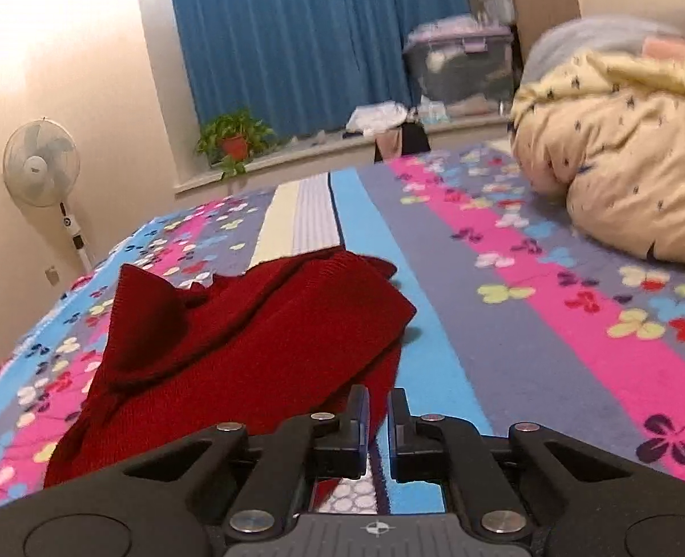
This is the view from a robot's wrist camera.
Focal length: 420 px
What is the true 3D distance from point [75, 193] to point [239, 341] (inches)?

77.8 inches.

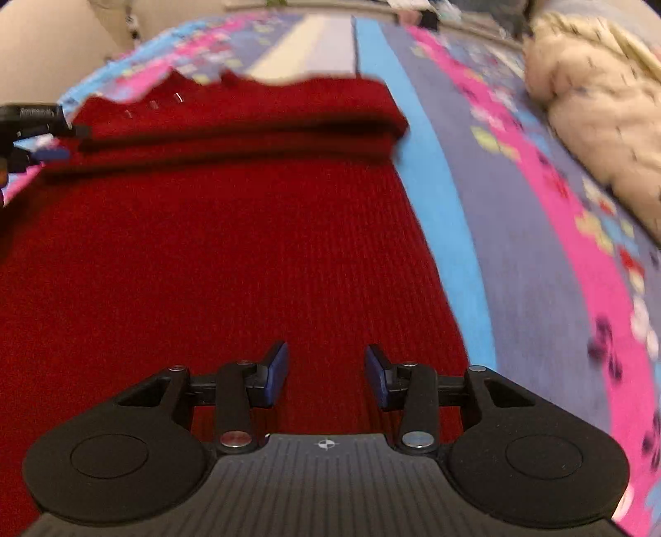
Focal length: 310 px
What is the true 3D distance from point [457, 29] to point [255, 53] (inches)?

60.8 inches.

